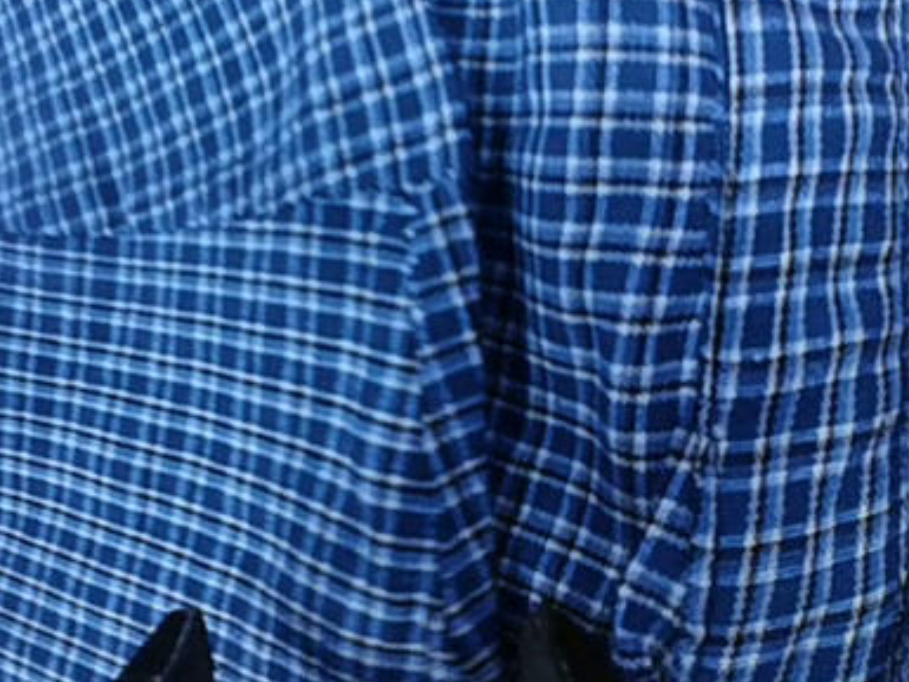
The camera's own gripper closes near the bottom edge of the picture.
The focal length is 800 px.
(1) Where is the shirt seen at <57, 135> relative to my fingertips, in my own frame? Answer in millimeters.
Solution: left 53 mm, up 48 mm and forward 64 mm
